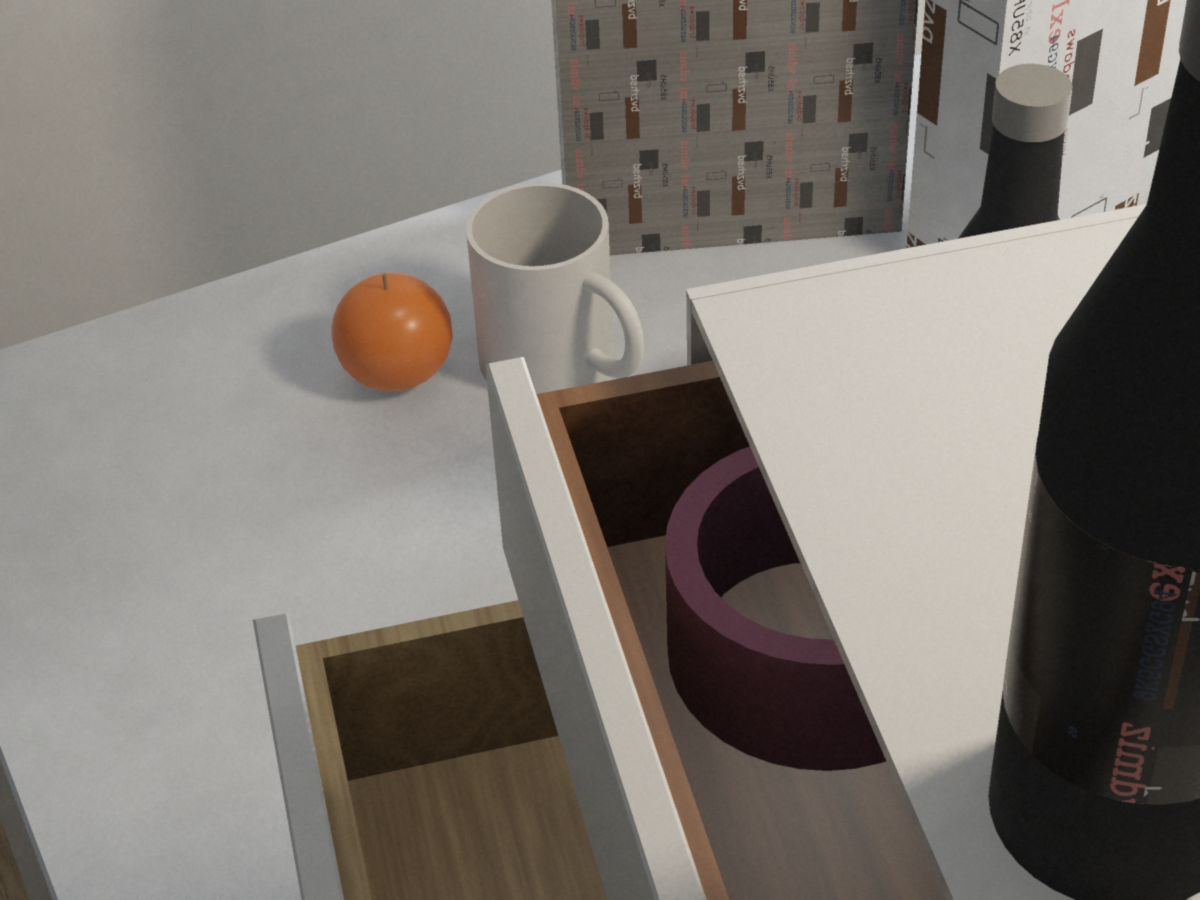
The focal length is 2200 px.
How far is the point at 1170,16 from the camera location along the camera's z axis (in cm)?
119.4

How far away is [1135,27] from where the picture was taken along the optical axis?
1.179 m

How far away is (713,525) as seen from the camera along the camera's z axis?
2.220 feet

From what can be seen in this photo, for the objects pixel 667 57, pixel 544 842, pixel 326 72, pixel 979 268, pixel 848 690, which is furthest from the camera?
pixel 326 72

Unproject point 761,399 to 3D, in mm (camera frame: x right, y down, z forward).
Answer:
(47, -15, 642)

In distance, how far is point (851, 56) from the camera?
3.944ft

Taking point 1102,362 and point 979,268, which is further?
point 979,268

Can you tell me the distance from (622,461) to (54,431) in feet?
1.896

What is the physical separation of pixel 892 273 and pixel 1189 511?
271 mm

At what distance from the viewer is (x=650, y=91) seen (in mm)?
1207

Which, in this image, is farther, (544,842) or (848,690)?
(544,842)

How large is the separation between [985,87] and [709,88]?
0.511ft

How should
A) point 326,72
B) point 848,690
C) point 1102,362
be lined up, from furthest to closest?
point 326,72, point 848,690, point 1102,362

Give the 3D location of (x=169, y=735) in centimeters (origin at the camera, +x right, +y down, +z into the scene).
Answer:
(-20.3, 13.4, 103.3)

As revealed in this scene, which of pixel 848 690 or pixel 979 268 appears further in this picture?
pixel 979 268

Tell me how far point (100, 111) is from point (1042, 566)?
3.644ft

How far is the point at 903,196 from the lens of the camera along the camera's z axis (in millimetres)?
1271

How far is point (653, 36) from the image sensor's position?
118.2 cm

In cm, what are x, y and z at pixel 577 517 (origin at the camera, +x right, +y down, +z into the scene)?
(-0.6, 1.9, 62.1)

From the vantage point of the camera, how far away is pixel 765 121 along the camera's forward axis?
1.227 meters

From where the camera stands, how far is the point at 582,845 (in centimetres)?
74.7

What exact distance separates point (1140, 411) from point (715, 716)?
0.266 meters

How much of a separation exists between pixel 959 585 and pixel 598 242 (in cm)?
58.4
